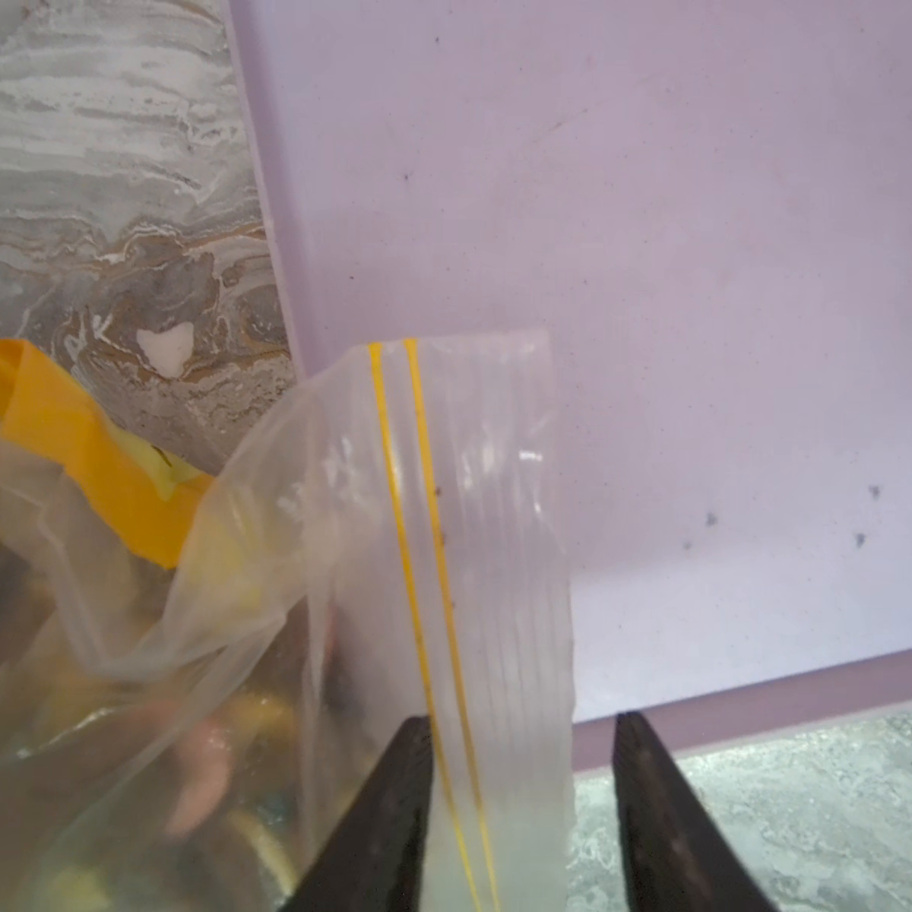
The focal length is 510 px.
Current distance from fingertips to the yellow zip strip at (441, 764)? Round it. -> 0.02m
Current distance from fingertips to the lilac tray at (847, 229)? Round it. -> 0.17m
